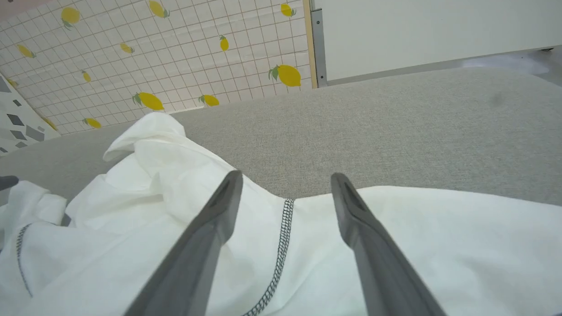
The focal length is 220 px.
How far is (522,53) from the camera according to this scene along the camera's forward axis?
0.947 m

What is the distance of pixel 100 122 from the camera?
98.8cm

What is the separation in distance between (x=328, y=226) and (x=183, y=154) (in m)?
0.150

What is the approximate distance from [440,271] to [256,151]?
185mm

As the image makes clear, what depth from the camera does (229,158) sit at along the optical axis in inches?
9.77

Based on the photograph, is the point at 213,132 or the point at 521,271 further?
the point at 213,132

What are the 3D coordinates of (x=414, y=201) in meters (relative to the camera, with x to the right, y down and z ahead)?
(0.094, 0.031, 0.159)

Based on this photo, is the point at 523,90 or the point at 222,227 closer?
the point at 222,227

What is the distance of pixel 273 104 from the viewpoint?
1.129ft

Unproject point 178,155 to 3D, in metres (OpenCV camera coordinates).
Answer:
(-0.100, -0.002, 0.217)

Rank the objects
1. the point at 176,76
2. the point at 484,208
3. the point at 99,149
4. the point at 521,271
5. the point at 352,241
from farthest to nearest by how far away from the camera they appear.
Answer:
the point at 176,76 → the point at 99,149 → the point at 484,208 → the point at 521,271 → the point at 352,241

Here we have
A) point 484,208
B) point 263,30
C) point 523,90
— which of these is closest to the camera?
point 484,208

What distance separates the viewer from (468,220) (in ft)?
0.469

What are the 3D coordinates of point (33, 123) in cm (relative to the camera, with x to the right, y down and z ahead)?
(-119.4, -16.7, 100.5)

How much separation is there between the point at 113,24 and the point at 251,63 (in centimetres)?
48.6

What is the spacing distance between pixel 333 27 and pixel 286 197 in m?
0.903

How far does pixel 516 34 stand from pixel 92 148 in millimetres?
1454

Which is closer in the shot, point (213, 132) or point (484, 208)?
point (484, 208)

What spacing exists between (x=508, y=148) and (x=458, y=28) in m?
0.982

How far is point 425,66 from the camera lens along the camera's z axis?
961 mm

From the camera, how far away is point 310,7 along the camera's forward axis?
779mm

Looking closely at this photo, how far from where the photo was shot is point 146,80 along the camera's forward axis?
86.4 cm

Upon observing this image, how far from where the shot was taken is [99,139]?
0.367m
